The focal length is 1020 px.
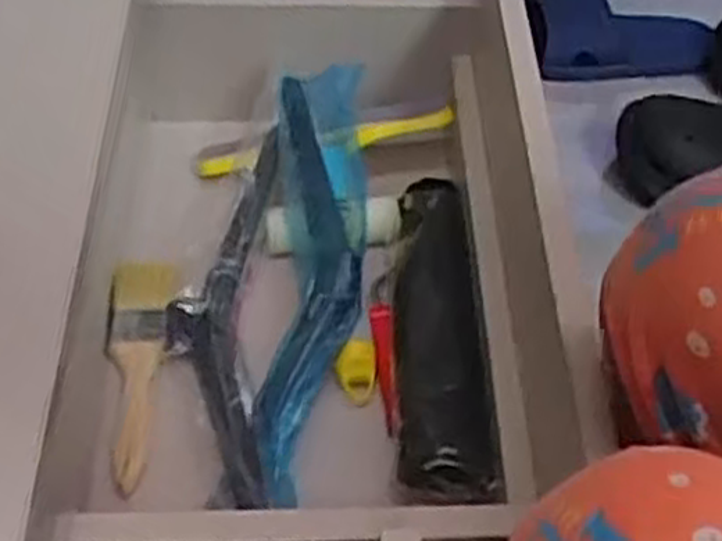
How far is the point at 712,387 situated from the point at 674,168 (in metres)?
0.659

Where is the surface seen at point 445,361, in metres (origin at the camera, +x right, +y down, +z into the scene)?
(0.056, 0.061, 0.682)

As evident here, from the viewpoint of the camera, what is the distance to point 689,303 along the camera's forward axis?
1.286ft

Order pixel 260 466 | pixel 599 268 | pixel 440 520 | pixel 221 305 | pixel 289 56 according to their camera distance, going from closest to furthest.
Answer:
1. pixel 440 520
2. pixel 260 466
3. pixel 221 305
4. pixel 289 56
5. pixel 599 268

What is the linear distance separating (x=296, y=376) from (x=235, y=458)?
2.65 inches

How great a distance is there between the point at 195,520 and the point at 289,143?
0.343 metres

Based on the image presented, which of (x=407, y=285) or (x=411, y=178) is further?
(x=411, y=178)

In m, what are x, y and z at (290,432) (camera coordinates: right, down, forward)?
(-0.045, 0.104, 0.662)

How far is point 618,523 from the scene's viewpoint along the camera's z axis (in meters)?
0.337

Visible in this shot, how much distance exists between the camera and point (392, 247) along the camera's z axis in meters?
0.788

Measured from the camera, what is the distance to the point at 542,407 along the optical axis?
0.583 metres

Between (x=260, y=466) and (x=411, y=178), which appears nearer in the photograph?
(x=260, y=466)

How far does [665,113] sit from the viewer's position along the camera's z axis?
1.017 meters

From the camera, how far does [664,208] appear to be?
1.352 ft

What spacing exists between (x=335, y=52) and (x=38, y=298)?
38.1 centimetres

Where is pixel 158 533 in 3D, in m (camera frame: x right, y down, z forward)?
(-0.104, 0.136, 0.528)

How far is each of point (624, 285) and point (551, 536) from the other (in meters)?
0.116

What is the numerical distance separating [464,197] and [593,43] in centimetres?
44.7

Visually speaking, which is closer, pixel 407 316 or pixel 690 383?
pixel 690 383

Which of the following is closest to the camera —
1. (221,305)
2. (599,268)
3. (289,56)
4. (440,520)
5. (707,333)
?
(707,333)

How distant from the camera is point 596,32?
3.690 feet

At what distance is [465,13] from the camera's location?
79.2 cm

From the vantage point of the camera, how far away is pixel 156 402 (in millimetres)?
700
